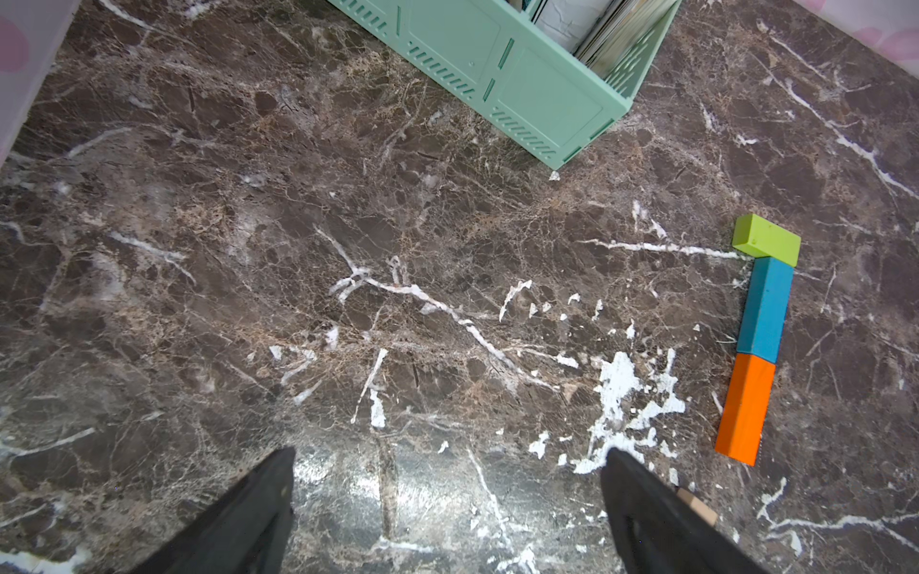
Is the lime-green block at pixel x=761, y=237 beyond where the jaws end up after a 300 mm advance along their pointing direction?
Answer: no
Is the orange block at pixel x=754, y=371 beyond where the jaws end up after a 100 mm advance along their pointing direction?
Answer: yes
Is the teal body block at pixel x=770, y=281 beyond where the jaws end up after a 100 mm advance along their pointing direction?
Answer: yes
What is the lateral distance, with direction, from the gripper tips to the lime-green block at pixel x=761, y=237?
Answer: 29.5 cm right to line up with the lime-green block at pixel x=761, y=237.
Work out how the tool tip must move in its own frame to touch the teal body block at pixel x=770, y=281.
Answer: The hand-frame displacement from the fingertips to the teal body block at pixel x=770, y=281 is 30.3 cm right, 4.4 cm down and 20.9 cm forward.
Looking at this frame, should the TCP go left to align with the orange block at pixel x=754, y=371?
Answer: no
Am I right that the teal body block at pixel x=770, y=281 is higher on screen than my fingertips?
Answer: Yes.
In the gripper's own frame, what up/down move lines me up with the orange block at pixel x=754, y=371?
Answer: For the arm to point straight at the orange block at pixel x=754, y=371, its up/down shift in the gripper's own frame is 10.8 cm down.
